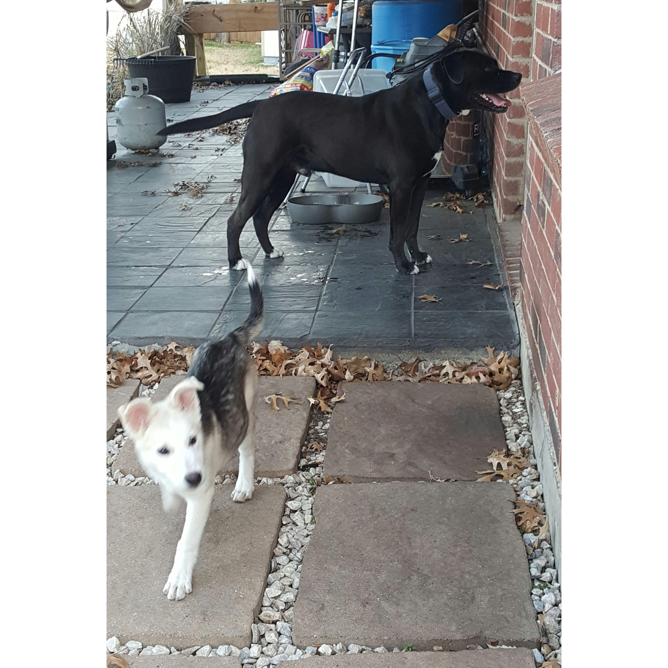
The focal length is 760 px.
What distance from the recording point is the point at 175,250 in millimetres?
5168

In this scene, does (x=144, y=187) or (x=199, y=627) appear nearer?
(x=199, y=627)

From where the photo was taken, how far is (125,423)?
1975 mm

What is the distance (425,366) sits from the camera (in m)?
3.62

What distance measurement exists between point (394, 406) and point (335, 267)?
168cm

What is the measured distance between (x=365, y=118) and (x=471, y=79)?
634mm

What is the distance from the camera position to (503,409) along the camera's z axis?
10.7ft

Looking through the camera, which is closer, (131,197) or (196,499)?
(196,499)

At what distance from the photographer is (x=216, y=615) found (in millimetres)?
2105

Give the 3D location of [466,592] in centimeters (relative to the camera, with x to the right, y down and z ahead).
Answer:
(37, 73, 213)

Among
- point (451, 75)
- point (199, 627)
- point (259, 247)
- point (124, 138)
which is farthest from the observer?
point (124, 138)

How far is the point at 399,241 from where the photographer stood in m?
4.41

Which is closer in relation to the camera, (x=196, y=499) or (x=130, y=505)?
(x=196, y=499)

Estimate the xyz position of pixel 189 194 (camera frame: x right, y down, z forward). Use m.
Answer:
(-1.26, -1.22, 6.63)

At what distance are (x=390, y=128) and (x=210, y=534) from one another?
2660mm

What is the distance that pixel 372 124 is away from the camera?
433 centimetres

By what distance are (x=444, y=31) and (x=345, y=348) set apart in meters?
3.09

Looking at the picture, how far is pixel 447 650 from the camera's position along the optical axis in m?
1.96

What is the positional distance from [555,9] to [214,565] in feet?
7.69

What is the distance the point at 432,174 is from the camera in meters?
6.74

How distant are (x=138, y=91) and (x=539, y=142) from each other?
21.7ft

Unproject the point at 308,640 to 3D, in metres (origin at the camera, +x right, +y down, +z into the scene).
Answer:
(-0.07, 0.82, 2.02)

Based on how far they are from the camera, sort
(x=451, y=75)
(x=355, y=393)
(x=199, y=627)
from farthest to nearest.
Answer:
(x=451, y=75) > (x=355, y=393) > (x=199, y=627)
